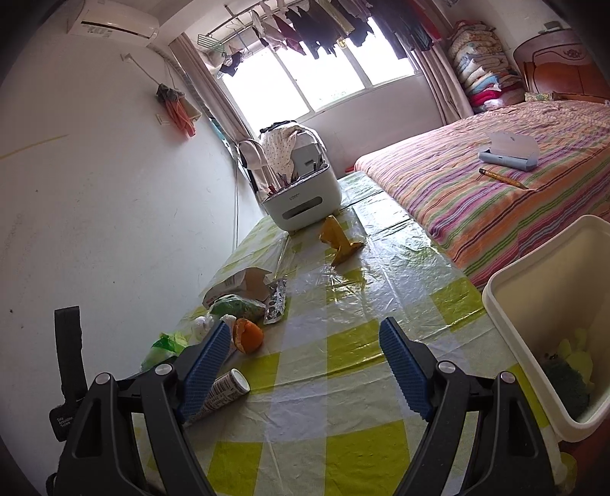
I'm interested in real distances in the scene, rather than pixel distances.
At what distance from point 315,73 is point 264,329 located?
2.97m

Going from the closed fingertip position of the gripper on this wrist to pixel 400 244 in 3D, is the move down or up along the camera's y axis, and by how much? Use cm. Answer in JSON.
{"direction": "up", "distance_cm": 5.8}

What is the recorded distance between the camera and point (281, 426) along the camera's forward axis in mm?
161

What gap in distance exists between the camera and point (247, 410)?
19.2 centimetres

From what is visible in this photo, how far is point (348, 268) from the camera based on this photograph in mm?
340

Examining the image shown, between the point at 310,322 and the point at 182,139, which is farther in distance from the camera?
the point at 182,139

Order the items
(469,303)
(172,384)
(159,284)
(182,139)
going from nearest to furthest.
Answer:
(172,384)
(469,303)
(159,284)
(182,139)

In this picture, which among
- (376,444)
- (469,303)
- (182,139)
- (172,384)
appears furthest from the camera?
(182,139)

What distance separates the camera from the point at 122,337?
509 mm

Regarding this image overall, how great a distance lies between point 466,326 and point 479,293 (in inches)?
1.60

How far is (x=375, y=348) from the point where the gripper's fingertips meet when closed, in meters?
0.10

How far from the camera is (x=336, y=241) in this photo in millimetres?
375

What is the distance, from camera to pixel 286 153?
2047mm

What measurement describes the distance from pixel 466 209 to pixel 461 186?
100 millimetres

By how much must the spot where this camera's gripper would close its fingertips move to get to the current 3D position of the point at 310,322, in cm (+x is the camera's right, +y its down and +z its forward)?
(0.5, 3.9, 14.6)

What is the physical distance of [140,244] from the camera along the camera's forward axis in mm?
696

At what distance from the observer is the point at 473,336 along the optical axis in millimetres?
142

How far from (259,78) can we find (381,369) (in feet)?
10.18

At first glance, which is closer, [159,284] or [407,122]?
[159,284]

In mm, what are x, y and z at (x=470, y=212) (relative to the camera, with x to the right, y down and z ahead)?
(251, -72, 286)

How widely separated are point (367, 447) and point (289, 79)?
10.133ft

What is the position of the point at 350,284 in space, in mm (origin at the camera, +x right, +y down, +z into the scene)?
(60, 33, 301)

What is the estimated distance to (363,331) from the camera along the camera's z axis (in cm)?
21.9

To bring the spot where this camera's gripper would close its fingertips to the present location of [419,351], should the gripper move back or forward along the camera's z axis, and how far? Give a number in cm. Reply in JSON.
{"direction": "back", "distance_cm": 4.5}

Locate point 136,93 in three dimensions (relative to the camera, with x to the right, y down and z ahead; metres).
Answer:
(-0.924, -0.910, 0.783)

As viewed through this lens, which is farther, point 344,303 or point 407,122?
point 407,122

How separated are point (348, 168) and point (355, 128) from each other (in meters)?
0.50
